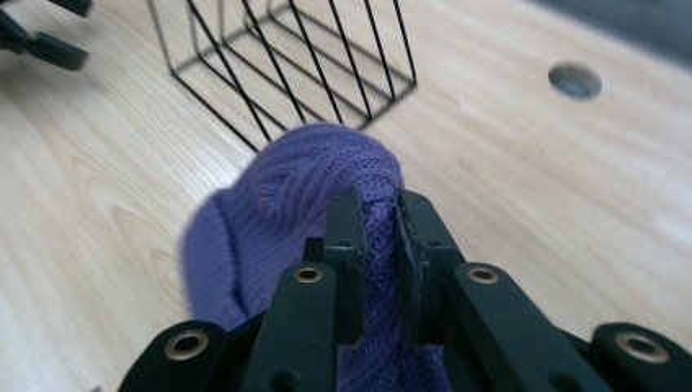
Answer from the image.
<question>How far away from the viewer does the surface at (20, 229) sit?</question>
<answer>Roughly 27.7 centimeters.</answer>
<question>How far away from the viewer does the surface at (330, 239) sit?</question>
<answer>Roughly 7.9 centimeters.</answer>
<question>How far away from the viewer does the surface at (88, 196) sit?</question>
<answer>Roughly 29.0 centimeters.</answer>
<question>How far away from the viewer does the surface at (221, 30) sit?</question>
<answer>Roughly 39.3 centimeters.</answer>
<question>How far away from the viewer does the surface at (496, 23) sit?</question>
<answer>Roughly 39.0 centimeters.</answer>
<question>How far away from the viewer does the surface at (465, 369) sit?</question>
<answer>Roughly 6.4 centimeters.</answer>
